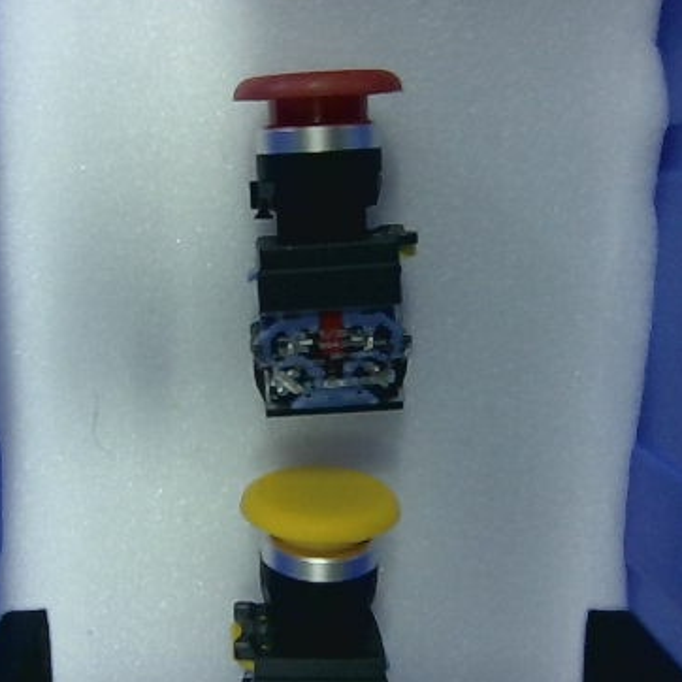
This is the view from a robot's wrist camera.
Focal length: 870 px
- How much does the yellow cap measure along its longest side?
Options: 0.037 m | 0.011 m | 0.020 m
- 0.037 m
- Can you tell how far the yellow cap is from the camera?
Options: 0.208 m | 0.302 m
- 0.208 m
